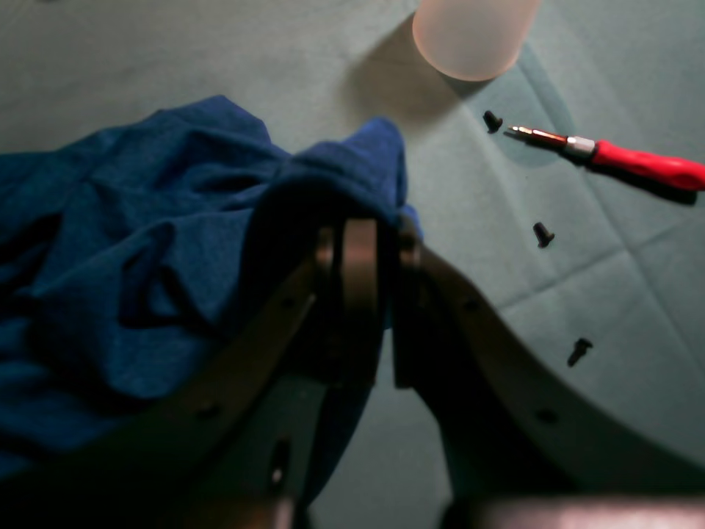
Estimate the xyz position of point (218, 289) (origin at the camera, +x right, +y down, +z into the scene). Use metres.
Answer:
(-0.070, 0.013, 0.217)

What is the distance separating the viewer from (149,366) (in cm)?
20.6

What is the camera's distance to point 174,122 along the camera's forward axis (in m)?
0.236

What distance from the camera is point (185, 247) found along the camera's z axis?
0.709 ft

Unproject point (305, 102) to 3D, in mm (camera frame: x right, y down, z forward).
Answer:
(-32, -110, 277)

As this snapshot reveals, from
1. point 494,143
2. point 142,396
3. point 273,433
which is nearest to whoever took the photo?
point 273,433

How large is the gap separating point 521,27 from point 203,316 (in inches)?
10.23

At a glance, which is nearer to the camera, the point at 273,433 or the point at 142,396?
the point at 273,433

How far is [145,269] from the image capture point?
213 millimetres

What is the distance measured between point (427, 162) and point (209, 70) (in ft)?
0.525

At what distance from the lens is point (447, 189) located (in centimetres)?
26.3

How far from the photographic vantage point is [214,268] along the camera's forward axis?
0.219 meters

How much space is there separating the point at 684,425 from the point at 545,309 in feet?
0.349

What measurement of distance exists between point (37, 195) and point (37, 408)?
10.8 centimetres

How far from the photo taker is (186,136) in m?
0.233

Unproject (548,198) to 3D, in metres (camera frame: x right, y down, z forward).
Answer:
(0.134, -0.045, 0.267)

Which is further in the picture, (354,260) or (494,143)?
(494,143)

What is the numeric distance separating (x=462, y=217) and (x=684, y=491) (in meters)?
0.226

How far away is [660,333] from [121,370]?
0.312 meters

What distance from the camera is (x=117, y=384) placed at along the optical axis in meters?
0.199

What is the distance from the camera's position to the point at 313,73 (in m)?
0.285

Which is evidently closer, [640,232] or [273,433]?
[273,433]

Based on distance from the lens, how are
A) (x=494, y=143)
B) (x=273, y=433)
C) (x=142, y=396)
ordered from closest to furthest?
(x=273, y=433)
(x=142, y=396)
(x=494, y=143)
